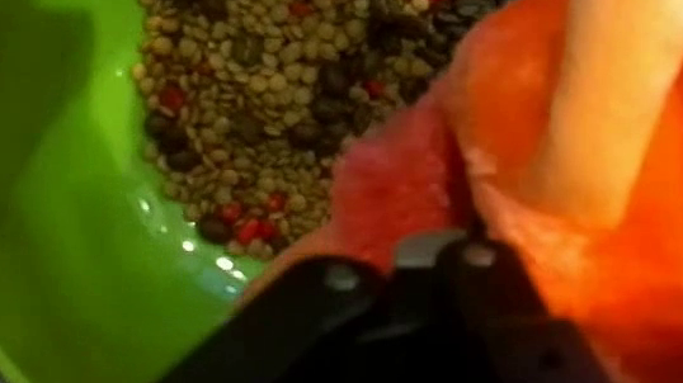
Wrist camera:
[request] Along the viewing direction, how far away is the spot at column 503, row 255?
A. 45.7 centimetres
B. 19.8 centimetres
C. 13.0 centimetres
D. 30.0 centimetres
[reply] C
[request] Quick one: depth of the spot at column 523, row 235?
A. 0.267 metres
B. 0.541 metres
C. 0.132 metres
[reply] C
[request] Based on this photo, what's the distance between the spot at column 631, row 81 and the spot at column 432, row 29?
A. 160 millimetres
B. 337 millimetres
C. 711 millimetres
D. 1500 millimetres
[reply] A
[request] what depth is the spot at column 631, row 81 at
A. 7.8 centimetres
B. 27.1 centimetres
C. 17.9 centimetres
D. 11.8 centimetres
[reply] D
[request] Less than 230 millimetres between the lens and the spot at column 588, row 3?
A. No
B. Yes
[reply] B
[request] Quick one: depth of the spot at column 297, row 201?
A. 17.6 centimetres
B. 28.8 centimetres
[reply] B
